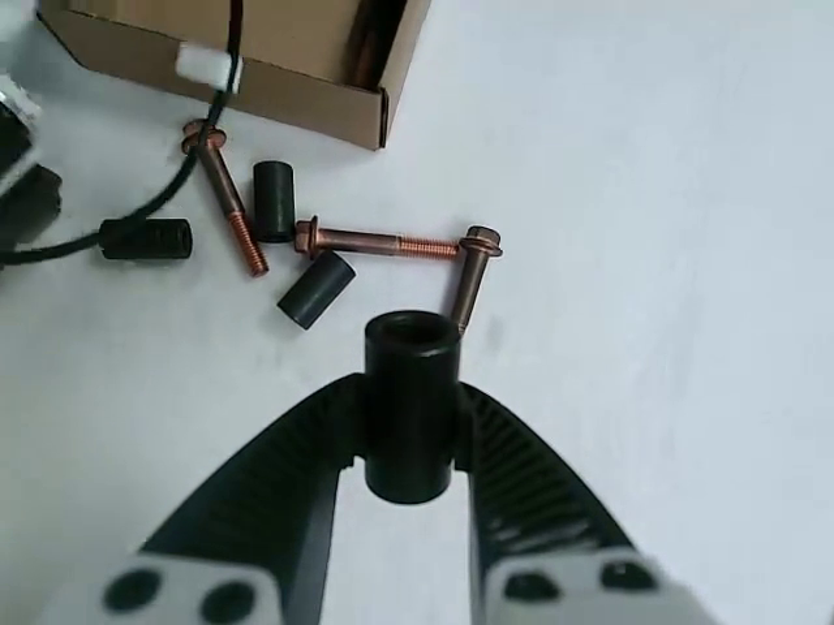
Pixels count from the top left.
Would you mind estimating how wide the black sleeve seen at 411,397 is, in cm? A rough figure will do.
2 centimeters.

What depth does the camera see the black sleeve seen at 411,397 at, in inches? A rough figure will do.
5 inches.

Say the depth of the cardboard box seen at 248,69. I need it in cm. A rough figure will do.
24 centimeters.

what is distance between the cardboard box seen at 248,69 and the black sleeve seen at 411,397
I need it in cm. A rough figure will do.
18 centimeters.

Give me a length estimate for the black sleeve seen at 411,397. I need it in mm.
42 millimeters.

